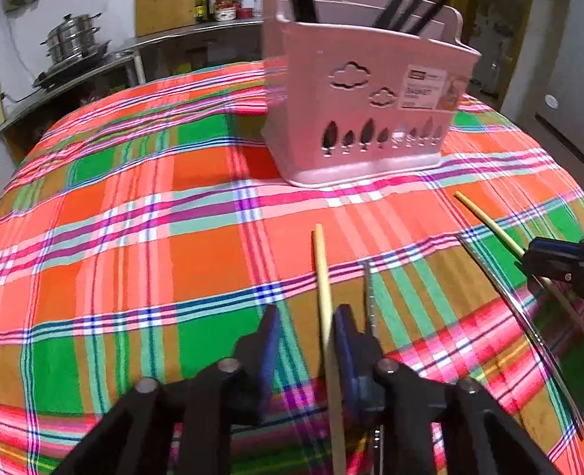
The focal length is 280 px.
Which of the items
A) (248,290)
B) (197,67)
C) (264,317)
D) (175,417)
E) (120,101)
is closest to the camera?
(175,417)

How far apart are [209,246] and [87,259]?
85mm

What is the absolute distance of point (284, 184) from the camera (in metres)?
0.186

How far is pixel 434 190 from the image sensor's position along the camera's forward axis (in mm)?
186

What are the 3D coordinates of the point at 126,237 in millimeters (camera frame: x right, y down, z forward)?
(-104, 0, 151)

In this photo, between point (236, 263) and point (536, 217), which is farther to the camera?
point (536, 217)

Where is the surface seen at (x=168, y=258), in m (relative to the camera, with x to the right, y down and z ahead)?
(-0.070, 0.011, 0.144)

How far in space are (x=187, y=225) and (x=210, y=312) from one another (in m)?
0.058

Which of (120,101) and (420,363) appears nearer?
(420,363)

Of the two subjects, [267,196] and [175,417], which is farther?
[267,196]

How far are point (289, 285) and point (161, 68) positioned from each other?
1435 millimetres

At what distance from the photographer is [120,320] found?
0.119m

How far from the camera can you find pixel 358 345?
87 mm

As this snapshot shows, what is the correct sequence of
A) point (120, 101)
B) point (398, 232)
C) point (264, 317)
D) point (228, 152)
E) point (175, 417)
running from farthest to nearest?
point (120, 101) > point (228, 152) > point (398, 232) > point (264, 317) > point (175, 417)

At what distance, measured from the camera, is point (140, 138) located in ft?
0.729

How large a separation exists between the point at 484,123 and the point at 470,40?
3.445 m

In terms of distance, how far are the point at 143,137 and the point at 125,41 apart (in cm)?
138.0

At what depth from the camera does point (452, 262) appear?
145mm

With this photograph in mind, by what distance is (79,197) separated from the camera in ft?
0.579

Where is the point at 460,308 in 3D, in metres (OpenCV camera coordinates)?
(0.092, 0.039, 0.126)

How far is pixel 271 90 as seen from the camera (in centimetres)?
18.1

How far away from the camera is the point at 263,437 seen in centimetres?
9.2

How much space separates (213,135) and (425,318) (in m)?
0.210
